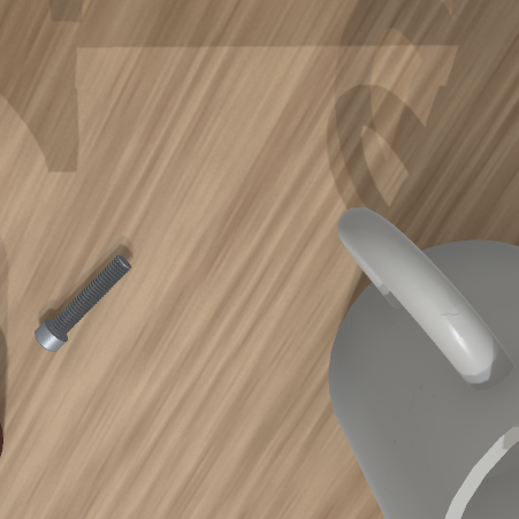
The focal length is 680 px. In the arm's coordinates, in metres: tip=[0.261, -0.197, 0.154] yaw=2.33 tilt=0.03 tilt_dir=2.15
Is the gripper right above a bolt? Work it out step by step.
Bolt: at (81, 305)
Spot straight below the gripper: (211, 291)
Error right in the image ≈ -0.040 m
Error up in the image ≈ -0.002 m
Image right, in the arm's axes = (cos(yaw), sin(yaw)) = (cos(2.33), sin(2.33)) = (-0.688, 0.725)
Image up, in the arm's axes = (-sin(yaw), cos(yaw)) = (-0.725, -0.688)
Move = error right × image right + error up × image up = -0.040 × (-0.688, 0.725) + (-0.002) × (-0.725, -0.688) = (0.029, -0.028) m
Goal = tip + move = (0.261, -0.197) + (0.029, -0.028) = (0.290, -0.225) m
Distance to move = √(0.029² + (-0.028)²) = 0.040 m
Lined up (within 0.02 m)? 0.040 ≥ 0.02, so no
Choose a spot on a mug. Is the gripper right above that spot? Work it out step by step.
Mug: at (473, 420)
Spot straight below the gripper: (211, 291)
Error right in the image ≈ 0.047 m
Error up in the image ≈ 0.000 m
Image right, in the arm's axes = (cos(yaw), sin(yaw)) = (cos(2.33), sin(2.33)) = (-0.688, 0.725)
Image up, in the arm's axes = (-sin(yaw), cos(yaw)) = (-0.725, -0.688)
Move = error right × image right + error up × image up = 0.047 × (-0.688, 0.725) + 0.000 × (-0.725, -0.688) = (-0.032, 0.034) m
Goal = tip + move = (0.261, -0.197) + (-0.032, 0.034) = (0.229, -0.163) m
Distance to move = √((-0.032)² + 0.034²) = 0.047 m
Lined up (within 0.02 m)? 0.047 ≥ 0.02, so no
